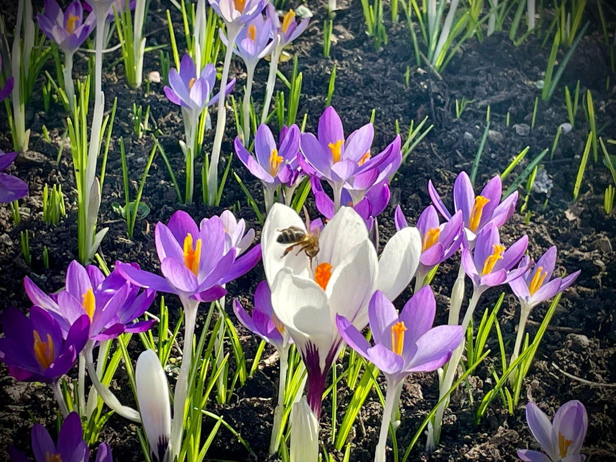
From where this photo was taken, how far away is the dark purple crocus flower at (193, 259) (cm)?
31.0 centimetres
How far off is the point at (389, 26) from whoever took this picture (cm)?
55.5 centimetres
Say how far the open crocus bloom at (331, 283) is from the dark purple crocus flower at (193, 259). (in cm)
4.6 centimetres
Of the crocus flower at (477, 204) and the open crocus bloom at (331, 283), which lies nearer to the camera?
the open crocus bloom
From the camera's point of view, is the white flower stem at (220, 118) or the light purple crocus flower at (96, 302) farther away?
the white flower stem
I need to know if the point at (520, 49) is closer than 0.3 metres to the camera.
no
